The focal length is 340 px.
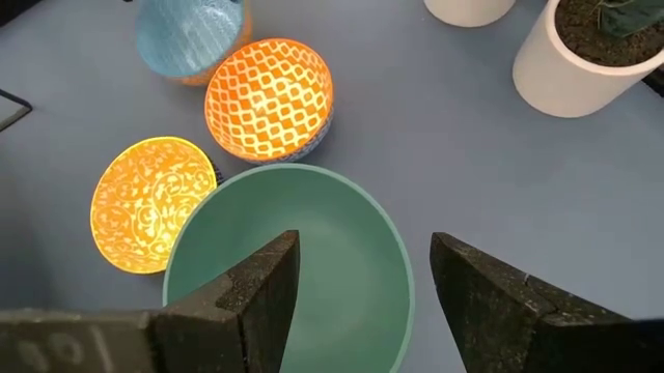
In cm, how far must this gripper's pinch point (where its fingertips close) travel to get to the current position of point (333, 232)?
13.4

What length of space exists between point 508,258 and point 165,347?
307mm

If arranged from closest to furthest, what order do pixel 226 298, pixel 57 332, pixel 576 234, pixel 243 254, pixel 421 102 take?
pixel 57 332 < pixel 226 298 < pixel 243 254 < pixel 576 234 < pixel 421 102

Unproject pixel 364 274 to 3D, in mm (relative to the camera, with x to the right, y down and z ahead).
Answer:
(21, 60, 230)

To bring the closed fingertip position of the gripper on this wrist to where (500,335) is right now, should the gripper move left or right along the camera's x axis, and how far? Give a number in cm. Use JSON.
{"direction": "right", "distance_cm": 2.4}

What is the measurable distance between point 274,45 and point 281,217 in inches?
6.83

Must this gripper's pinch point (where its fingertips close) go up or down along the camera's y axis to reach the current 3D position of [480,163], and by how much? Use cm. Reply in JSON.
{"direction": "up", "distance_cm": 4.2}

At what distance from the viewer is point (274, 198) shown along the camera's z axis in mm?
232

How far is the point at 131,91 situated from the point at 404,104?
320 mm

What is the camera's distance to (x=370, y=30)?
1.219ft

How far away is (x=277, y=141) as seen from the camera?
34.0 centimetres

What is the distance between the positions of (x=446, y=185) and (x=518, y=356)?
26.2 cm

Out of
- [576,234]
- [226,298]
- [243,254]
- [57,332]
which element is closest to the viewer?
[57,332]

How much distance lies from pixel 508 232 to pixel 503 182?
0.151ft

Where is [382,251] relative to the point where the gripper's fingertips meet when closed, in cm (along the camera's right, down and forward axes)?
(1.9, 2.1, 10.0)

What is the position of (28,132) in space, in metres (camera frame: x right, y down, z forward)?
(-0.373, -0.068, 0.400)

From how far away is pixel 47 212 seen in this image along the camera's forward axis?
0.366 metres

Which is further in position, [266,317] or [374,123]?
[374,123]

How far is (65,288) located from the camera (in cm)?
33.8

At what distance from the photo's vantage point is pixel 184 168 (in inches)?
13.11

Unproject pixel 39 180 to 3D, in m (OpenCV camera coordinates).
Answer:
(-0.340, -0.008, 0.379)

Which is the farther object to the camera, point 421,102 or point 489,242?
point 421,102

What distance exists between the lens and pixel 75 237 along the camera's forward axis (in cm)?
35.3

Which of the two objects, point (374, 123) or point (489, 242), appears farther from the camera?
point (374, 123)

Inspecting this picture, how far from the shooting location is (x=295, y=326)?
24.5 cm

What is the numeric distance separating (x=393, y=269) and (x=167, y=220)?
24.0 centimetres

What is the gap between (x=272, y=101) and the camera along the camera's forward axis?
0.352 m
